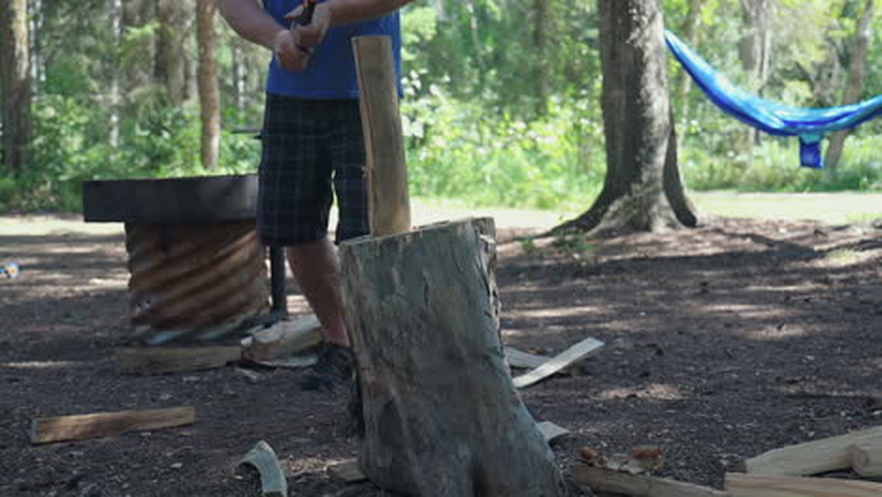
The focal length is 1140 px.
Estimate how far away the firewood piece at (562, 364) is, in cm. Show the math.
Edge pixels: (515, 386), (599, 339)
Actual size ≈ 36.0 cm
Apparent size = √((599 - 515)² + (386 - 339)²) = 96 px
Distance from the camera = focal length × actual size / apparent size = 1140 × 36.0 / 96 = 427.5 cm
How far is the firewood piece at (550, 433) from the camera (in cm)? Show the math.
Edge pixels: (540, 431), (569, 431)
Actual size ≈ 8.1 cm
Apparent size = 569 - 540 = 29 px
Distance from the camera = focal length × actual size / apparent size = 1140 × 8.1 / 29 = 318.4 cm
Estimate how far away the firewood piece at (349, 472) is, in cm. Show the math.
Edge pixels: (327, 473), (360, 467)
Actual size ≈ 8.2 cm
Apparent size = √((360 - 327)² + (473 - 467)²) = 34 px
Distance from the camera = focal length × actual size / apparent size = 1140 × 8.2 / 34 = 274.9 cm
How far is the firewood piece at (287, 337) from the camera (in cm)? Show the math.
Edge pixels: (243, 355), (320, 325)
Actual size ≈ 34.1 cm
Apparent size = √((320 - 243)² + (355 - 325)²) = 83 px
Distance from the camera = focal length × actual size / apparent size = 1140 × 34.1 / 83 = 468.4 cm
